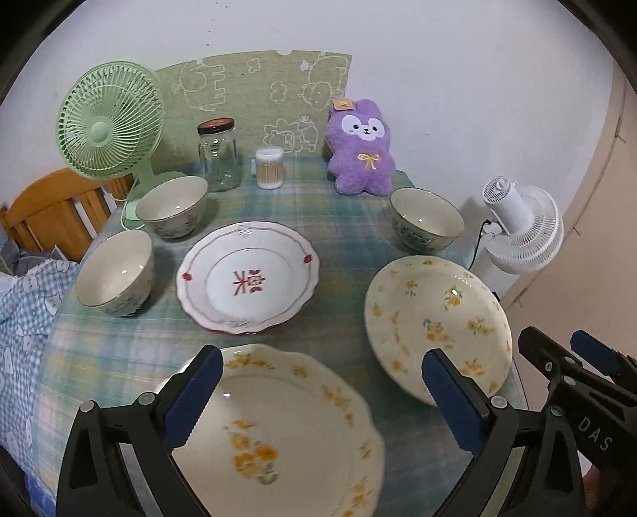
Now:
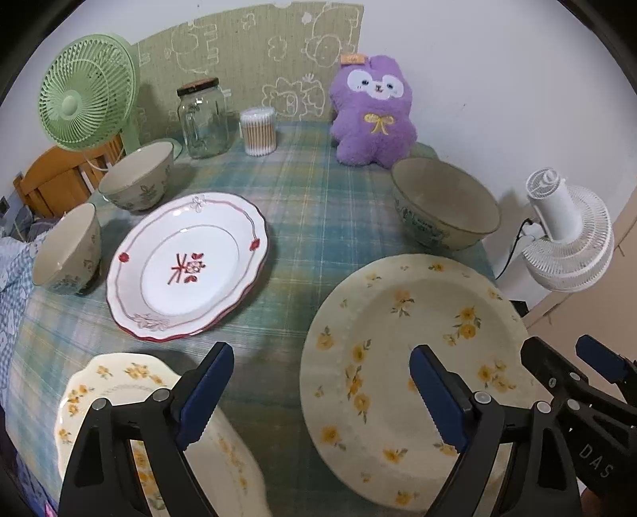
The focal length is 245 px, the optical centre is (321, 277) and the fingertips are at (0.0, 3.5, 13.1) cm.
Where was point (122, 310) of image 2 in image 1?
[206, 317]
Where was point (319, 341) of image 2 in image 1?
[373, 311]
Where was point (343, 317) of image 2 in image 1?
[382, 297]
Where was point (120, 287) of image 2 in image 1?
[193, 300]
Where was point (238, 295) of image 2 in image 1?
[311, 293]
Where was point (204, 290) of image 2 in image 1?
[273, 295]
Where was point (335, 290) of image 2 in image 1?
[373, 282]
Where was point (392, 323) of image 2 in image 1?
[408, 300]
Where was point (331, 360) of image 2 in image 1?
[383, 323]
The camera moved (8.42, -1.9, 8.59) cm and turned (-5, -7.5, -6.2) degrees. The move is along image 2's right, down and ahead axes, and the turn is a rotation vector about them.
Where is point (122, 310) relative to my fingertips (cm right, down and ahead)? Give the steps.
Same point in image 1: (206, 317)
Lens distortion: too large to triangulate
Depth by eye: about 16.2 cm
Right of the camera: about -17.5 cm
Down from the camera: about 2.9 cm
From the fingertips = (right, down, depth) - fingertips = (-17.5, 2.9, 16.2) - (0.0, 3.5, 13.1) = (-17.5, -0.6, 3.1) cm
Between the fingers? no
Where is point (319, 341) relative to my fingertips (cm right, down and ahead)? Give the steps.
Same point in image 1: (373, 311)
Lens distortion: small
Without the rotation = (373, 311) rotated by (5, 7.5, 6.2) degrees = (404, 298)
Parallax in x = 404 - 319 = 85 px
Pixels from centre = 404 - 321 = 83 px
Depth = (focal length * move right - pixels from centre * move ahead) / parallax = (245 * 8.42 - 83 * 8.59) / 85 = (2062.9 - 712.97) / 85 = 1349.93 / 85 = 15.9 cm
Right of the camera = (x - centre x) * depth / focal length = (319 - 321) * 15.9 / 245 = -0.1 cm
Down from the camera = (y - centre y) * depth / focal length = (341 - 277) * 15.9 / 245 = 4.2 cm
From the fingertips = (right, down, depth) - fingertips = (-0.1, 4.2, 15.9) - (0.0, 3.5, 13.1) = (-0.1, 0.7, 2.8) cm
Between the fingers? no
